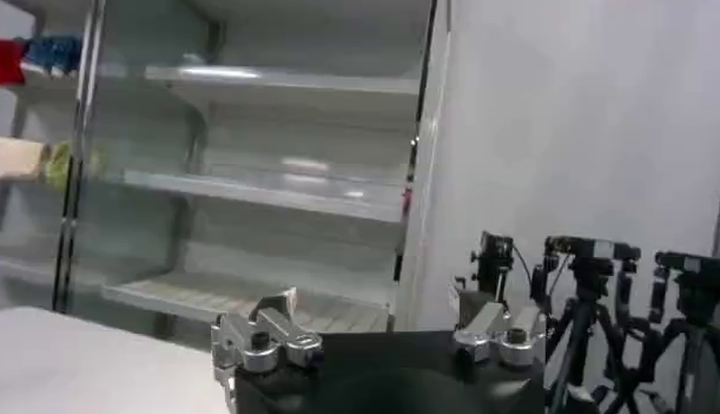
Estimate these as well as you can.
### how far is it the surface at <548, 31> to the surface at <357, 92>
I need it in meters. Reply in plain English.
About 0.84 m.

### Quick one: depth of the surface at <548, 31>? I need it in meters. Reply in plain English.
Approximately 1.45 m.

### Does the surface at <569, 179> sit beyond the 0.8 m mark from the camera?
Yes.

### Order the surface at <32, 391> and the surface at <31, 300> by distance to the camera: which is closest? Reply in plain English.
The surface at <32, 391>, it seems.

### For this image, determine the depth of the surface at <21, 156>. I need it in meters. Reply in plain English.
Approximately 1.34 m.

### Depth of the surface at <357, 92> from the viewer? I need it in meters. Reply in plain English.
About 1.14 m from the camera.

